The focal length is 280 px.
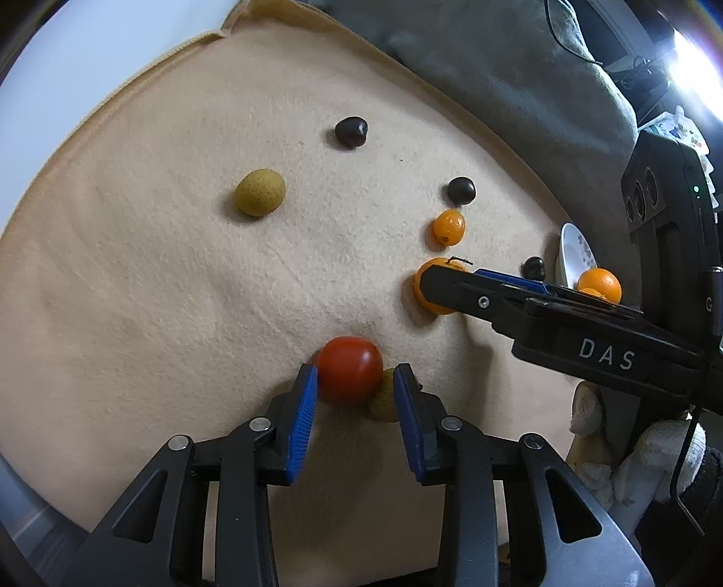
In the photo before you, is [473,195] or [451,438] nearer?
[451,438]

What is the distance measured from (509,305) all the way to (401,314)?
7.2cm

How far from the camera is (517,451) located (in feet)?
0.207

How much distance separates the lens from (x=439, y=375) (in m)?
0.163

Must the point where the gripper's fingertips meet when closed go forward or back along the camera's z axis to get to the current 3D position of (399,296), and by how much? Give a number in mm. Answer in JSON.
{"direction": "forward", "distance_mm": 31}

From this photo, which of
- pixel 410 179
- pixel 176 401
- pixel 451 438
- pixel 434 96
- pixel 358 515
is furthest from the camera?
pixel 434 96

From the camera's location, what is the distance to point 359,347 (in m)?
0.120

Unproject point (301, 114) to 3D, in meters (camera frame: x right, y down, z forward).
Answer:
(-0.040, -0.130, 0.159)

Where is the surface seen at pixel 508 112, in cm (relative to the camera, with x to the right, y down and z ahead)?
(16.2, -20.1, 21.1)

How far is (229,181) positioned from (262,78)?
10.8cm

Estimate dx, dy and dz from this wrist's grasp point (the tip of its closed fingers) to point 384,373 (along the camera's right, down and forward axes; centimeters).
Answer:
(1.3, 0.2, 0.2)

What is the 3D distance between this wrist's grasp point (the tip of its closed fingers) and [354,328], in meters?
0.023

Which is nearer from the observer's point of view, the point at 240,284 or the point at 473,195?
the point at 240,284

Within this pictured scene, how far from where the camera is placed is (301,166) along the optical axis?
151mm

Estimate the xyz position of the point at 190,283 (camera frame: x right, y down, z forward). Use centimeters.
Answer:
(-7.8, -0.7, 11.1)

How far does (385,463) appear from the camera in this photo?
0.134 m

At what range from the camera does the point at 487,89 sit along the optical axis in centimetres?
19.8

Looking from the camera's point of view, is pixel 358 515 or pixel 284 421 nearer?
pixel 284 421

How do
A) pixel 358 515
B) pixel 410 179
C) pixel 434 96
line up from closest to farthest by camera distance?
pixel 358 515 → pixel 410 179 → pixel 434 96

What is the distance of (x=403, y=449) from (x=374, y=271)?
0.106 metres

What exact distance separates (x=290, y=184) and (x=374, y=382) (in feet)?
0.381

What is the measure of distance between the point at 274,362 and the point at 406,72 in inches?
12.01

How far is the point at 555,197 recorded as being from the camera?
29.1cm

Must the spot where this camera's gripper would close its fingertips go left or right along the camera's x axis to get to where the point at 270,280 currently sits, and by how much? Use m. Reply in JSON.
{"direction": "left", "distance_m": 0.042}

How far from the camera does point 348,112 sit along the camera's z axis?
0.179 metres

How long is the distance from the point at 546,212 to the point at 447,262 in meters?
0.271

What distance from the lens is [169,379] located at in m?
0.098
